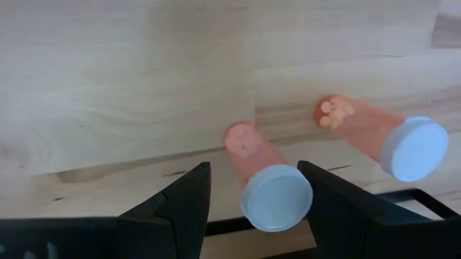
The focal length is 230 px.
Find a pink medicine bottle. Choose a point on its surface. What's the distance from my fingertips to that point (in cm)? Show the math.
Where the fingertips would meet: pixel (254, 172), depth ≈ 11.0 cm
Pink medicine bottle: pixel (404, 142), depth ≈ 8.7 cm
Ahead = object depth − fingertip depth = 8.7 − 11.0 = -2.3 cm
Right of the fingertips ≈ 5.4 cm
Down from the fingertips ≈ -1.5 cm
Total distance = √(ahead² + right² + down²) = √((-2.3)² + 5.4² + (-1.5)²) = 6.1 cm
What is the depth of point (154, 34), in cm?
10.5
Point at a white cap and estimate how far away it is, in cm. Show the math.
Position in the image: (276, 202)
Opposite edges: (249, 220), (303, 177)
Size in pixels = √((303 − 249)² + (220 − 177)²) = 69 px
Physical size ≈ 2.5 cm
Depth = focal length × physical size / size in pixels = 230 × 2.5 / 69 = 8.3 cm
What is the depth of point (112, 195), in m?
0.131
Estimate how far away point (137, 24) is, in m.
0.102
